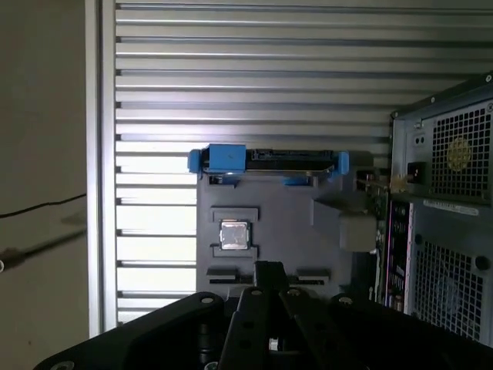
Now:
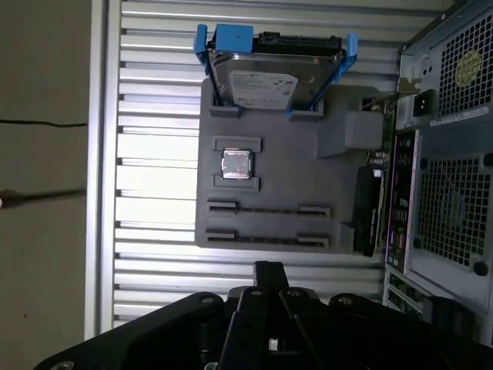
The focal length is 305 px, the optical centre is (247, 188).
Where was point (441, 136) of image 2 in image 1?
[435, 219]
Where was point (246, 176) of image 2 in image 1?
[245, 247]
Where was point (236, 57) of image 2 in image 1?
[229, 173]
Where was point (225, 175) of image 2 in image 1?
[223, 246]
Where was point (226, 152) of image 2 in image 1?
[223, 224]
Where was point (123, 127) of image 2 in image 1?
[121, 199]
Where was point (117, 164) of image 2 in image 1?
[116, 235]
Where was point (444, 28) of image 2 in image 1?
[434, 107]
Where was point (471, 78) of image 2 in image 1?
[461, 165]
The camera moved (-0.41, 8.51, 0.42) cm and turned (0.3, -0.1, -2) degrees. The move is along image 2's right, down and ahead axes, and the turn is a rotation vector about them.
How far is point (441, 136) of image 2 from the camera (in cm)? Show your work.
In image 1: (435, 219)
Lens distortion: small
With the camera's turn undone = (435, 219) rotated by (-0.3, 0.1, 2) degrees = (435, 227)
Parallax in y = 227 - 136 = 91 px
Pixels from centre = 227 - 188 = 39 px
Depth = (focal length · move down - pixels from centre · move ahead) / parallax = (305 · 8.51 - 39 · 0.42) / 91 = (2595.55 - 16.38) / 91 = 2579.17 / 91 = 28.3 cm
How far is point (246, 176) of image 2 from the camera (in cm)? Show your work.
In image 1: (245, 247)
Lens distortion: small
With the camera's turn undone = (245, 247) rotated by (-0.3, 0.1, 2) degrees = (243, 249)
Parallax in y = 249 - 176 = 73 px
Pixels from centre = 249 - 188 = 61 px
Depth = (focal length · move down - pixels from centre · move ahead) / parallax = (305 · 8.51 - 61 · 0.42) / 73 = (2595.55 - 25.62) / 73 = 2569.93 / 73 = 35.2 cm
